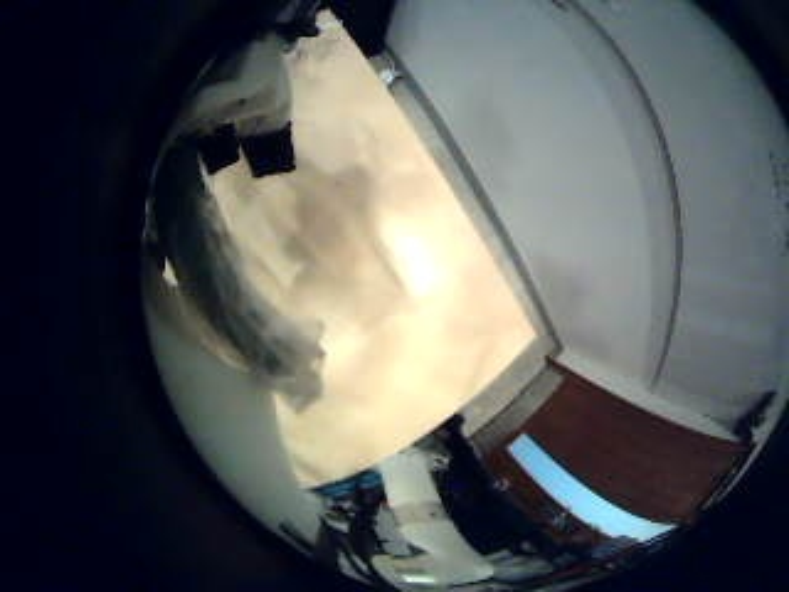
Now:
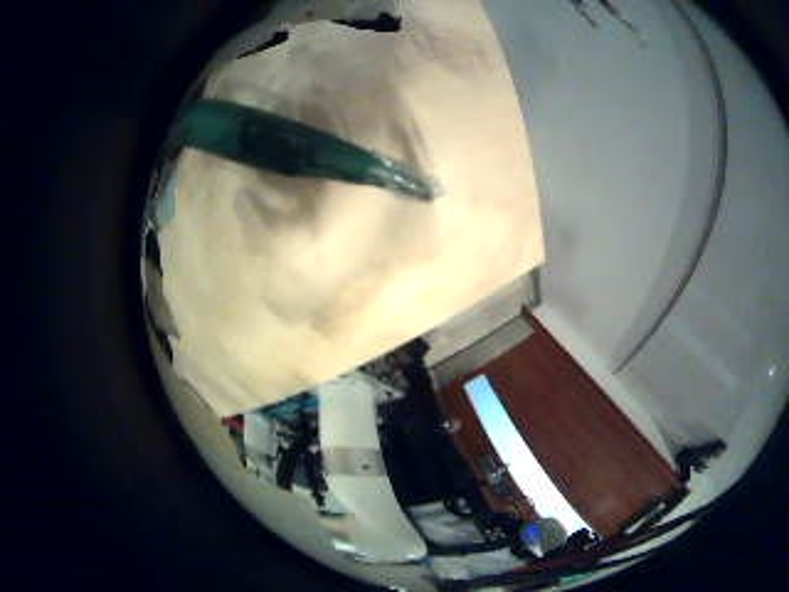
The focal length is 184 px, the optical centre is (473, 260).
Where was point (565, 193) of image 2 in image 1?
[552, 249]
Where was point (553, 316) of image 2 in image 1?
[578, 359]
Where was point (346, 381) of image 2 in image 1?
[401, 455]
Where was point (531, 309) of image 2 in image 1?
[555, 358]
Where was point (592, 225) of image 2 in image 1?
[583, 270]
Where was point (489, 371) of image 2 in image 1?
[528, 428]
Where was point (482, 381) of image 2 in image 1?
[523, 439]
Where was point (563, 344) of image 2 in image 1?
[595, 381]
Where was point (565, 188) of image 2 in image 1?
[550, 246]
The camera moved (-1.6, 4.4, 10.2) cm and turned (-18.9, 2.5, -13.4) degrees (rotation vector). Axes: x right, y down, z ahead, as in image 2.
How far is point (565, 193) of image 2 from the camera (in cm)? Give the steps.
In image 1: (552, 249)
Lens distortion: too large to triangulate
Depth by eye ≈ 69.9 cm
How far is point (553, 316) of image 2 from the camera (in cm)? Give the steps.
In image 1: (578, 359)
Lens distortion: too large to triangulate
Depth by eye ≈ 138.2 cm
